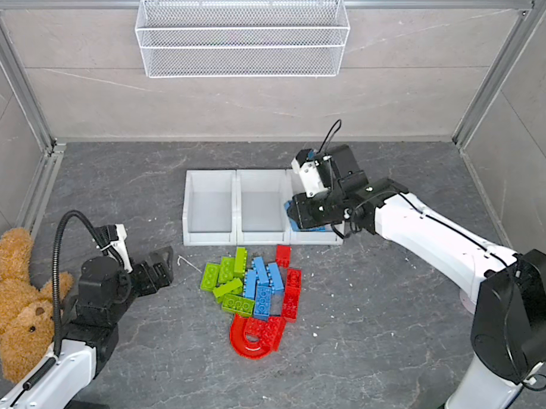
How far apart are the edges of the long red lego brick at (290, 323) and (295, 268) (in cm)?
11.7
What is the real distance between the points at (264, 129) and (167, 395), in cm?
73.3
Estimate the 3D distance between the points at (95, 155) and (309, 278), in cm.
66.8
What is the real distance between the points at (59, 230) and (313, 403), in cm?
55.2
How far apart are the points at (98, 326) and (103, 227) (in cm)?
17.0
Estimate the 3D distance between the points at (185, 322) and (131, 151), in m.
0.518
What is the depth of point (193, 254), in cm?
100.2
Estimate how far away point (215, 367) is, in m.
0.841
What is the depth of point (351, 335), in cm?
88.5
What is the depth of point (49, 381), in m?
0.524
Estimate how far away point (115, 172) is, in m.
1.163
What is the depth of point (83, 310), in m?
0.667
